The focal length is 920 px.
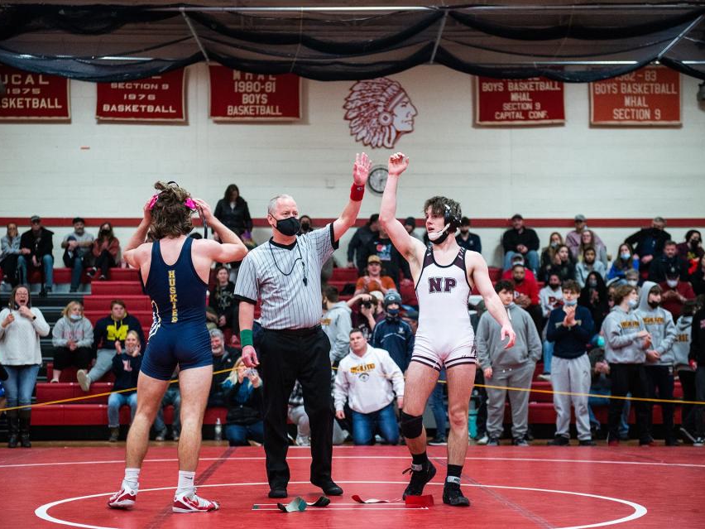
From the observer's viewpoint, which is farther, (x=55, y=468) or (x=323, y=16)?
(x=323, y=16)

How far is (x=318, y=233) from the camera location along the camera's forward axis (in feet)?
22.5

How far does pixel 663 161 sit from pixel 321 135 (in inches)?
289

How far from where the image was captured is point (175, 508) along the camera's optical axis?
5902mm

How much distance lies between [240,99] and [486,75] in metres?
6.37

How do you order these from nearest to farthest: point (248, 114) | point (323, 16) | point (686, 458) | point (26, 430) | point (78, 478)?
point (78, 478)
point (686, 458)
point (26, 430)
point (323, 16)
point (248, 114)

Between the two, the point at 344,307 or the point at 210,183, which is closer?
the point at 344,307

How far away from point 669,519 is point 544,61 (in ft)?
33.6

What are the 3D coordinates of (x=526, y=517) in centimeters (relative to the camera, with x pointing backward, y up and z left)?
(-571, -158, -108)

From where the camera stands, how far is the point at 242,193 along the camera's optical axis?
1926cm

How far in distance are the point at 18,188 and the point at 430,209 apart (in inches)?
577

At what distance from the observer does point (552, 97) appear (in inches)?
768

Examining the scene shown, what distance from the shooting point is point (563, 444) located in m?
11.6

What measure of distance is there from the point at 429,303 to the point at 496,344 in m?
5.59

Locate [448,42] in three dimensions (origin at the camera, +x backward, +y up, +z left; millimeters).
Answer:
(-14764, 3567, -1550)

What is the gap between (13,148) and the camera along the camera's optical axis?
19.1 metres

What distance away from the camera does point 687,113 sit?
19.7 m

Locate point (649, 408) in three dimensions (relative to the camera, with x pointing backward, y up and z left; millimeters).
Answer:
(-11912, -1867, -3847)

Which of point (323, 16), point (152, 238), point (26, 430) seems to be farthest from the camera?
point (323, 16)

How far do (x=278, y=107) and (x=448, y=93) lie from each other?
143 inches

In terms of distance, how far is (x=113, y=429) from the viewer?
12371 millimetres

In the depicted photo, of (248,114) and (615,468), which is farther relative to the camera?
(248,114)

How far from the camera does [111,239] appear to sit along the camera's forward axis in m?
17.9
